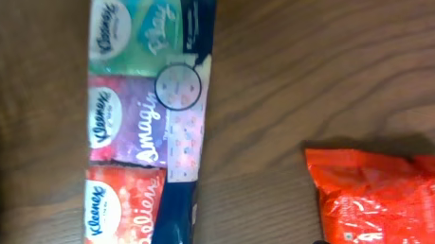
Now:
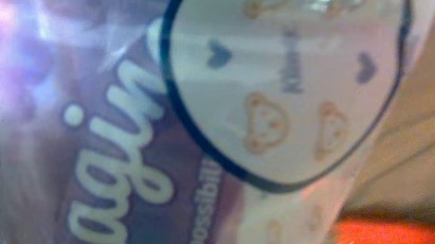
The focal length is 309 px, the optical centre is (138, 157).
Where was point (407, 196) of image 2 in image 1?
[367, 130]
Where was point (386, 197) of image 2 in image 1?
[351, 131]
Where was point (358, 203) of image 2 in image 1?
[329, 137]
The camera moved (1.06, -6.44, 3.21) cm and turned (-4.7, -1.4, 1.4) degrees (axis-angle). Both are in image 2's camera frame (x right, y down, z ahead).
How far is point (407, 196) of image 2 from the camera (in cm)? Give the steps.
In image 1: (367, 130)
Lens distortion: small
Without the rotation = (367, 130) rotated by (4.7, 1.4, -1.4) degrees = (381, 98)
Disparity in y = 98 - 196 = -98 px
Pixels from centre = 98 - 157 = -59 px
Depth = (focal length * move down - pixels from centre * move ahead) / disparity = (309 * (-6.44) - (-59) * 3.21) / (-98) = (-1989.96 - (-189.39)) / (-98) = -1800.57 / (-98) = 18.4 cm
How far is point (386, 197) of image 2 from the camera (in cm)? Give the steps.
In image 1: (351, 131)
Lens distortion: small
Without the rotation = (351, 131) rotated by (4.7, 1.4, -1.4) degrees = (364, 99)
Disparity in y = 99 - 197 = -98 px
Pixels from centre = 99 - 157 = -58 px
Depth = (focal length * move down - pixels from centre * move ahead) / disparity = (309 * (-6.44) - (-58) * 3.21) / (-98) = (-1989.96 - (-186.18)) / (-98) = -1803.78 / (-98) = 18.4 cm
